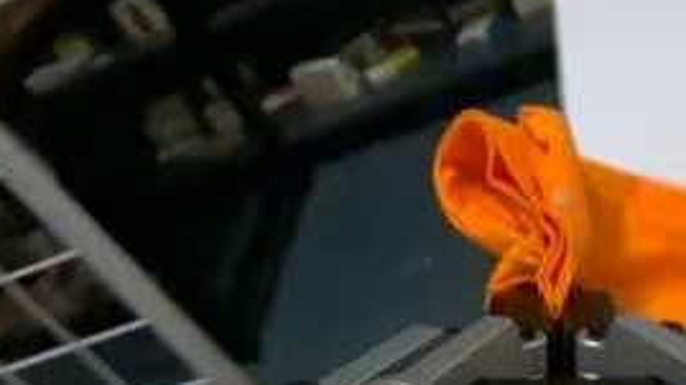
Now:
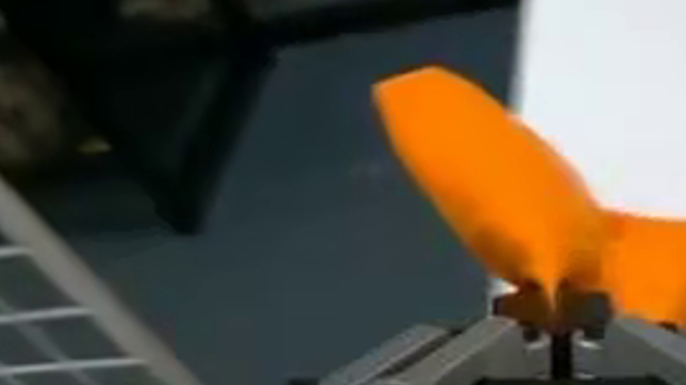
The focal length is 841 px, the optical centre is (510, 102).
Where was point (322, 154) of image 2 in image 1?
[374, 259]
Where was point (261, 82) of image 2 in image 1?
[304, 202]
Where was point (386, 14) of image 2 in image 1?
[417, 115]
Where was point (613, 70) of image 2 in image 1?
[648, 13]
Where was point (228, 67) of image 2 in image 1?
[269, 192]
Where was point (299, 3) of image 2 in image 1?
[330, 118]
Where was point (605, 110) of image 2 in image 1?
[648, 47]
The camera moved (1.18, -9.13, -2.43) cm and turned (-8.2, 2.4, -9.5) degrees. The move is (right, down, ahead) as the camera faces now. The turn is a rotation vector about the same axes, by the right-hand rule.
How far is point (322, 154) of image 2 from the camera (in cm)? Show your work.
Match in image 1: (374, 259)
Lens distortion: small
Without the rotation = (374, 259) rotated by (8.2, -2.4, 9.5) degrees = (326, 111)
Disparity in y = 111 − 154 = -43 px
Pixels from centre = 111 − 102 = 9 px
Depth = (focal length × move down − pixels from centre × move ahead) ÷ disparity = (841 × (-9.13) − 9 × (-2.43)) ÷ (-43) = (-7678.33 − (-21.87)) ÷ (-43) = -7656.46 ÷ (-43) = 178.1 cm
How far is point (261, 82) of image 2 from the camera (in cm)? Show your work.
Match in image 1: (304, 202)
Lens distortion: small
Without the rotation = (304, 202) rotated by (8.2, -2.4, 9.5) degrees = (263, 44)
Disparity in y = 44 − 82 = -38 px
Pixels from centre = 44 − 102 = -58 px
Depth = (focal length × move down − pixels from centre × move ahead) ÷ disparity = (841 × (-9.13) − (-58) × (-2.43)) ÷ (-38) = (-7678.33 − 140.94) ÷ (-38) = -7819.27 ÷ (-38) = 205.8 cm
